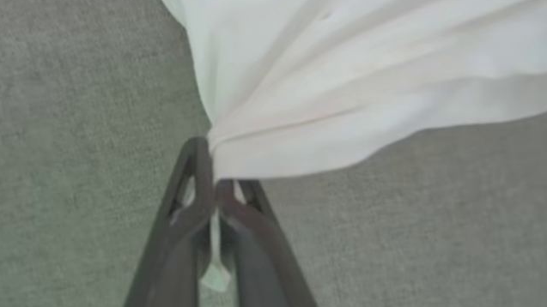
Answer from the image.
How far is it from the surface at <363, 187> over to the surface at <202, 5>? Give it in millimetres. 82 mm
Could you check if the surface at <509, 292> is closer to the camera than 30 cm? yes
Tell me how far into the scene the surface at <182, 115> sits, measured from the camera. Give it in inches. 5.4 in
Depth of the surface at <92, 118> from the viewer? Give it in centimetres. 13.2 cm
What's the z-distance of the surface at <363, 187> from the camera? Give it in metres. 0.152 m
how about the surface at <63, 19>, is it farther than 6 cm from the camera yes
